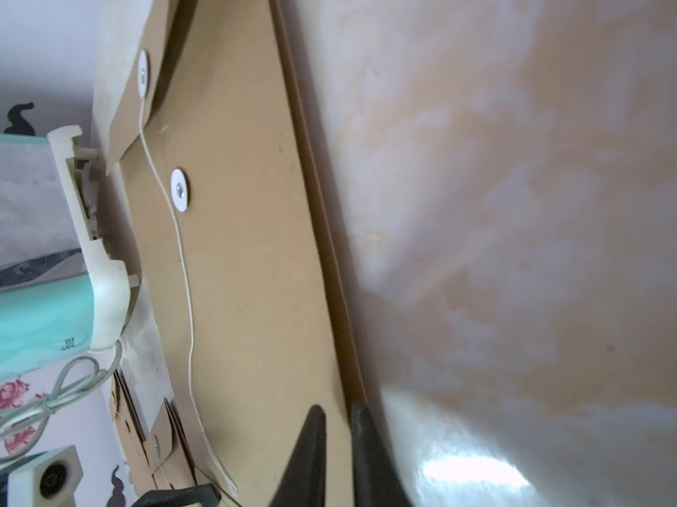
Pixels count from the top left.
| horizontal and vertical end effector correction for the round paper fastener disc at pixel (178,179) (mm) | left by 93, up by 47 |
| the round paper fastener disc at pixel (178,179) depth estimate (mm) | 171 |
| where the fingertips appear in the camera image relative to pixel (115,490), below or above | above |
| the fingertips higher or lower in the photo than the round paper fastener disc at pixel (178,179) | lower |
